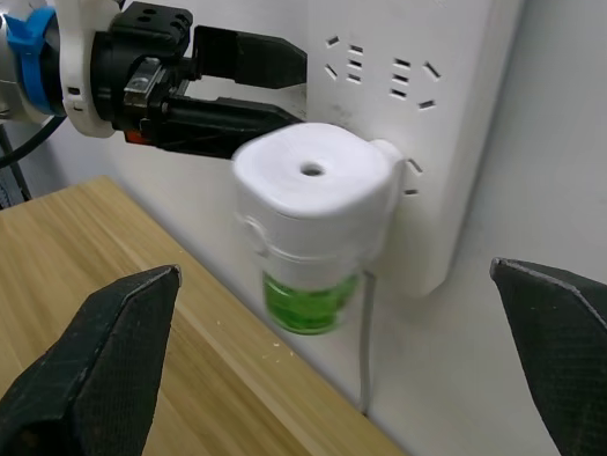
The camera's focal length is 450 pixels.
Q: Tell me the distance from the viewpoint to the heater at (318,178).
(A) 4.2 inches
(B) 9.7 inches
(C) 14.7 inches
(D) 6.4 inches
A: D
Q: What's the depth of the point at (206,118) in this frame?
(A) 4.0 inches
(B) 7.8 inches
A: B
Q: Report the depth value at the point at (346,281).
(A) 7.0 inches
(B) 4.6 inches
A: A
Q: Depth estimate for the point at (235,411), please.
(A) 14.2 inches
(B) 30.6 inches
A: A
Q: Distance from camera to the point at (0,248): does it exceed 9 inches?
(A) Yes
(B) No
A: A
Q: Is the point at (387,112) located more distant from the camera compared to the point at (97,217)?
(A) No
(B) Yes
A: A
